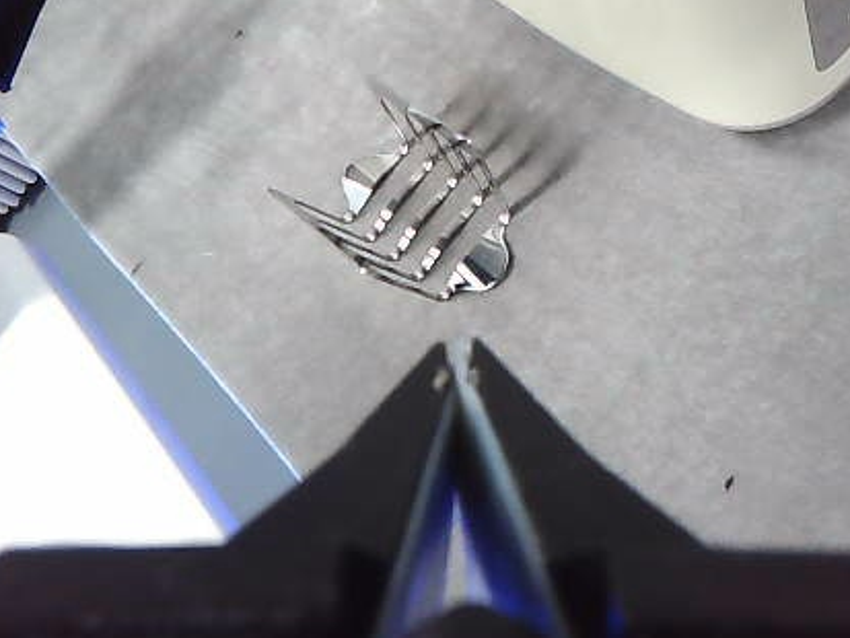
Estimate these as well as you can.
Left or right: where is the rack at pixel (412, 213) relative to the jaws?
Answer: left
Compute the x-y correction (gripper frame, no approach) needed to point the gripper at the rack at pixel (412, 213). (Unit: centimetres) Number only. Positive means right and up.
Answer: (-2.4, -11.3)
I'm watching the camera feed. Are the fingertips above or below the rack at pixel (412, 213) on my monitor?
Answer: below
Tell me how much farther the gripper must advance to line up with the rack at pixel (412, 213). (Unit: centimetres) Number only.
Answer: 33.5
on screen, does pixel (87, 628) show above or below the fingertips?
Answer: below
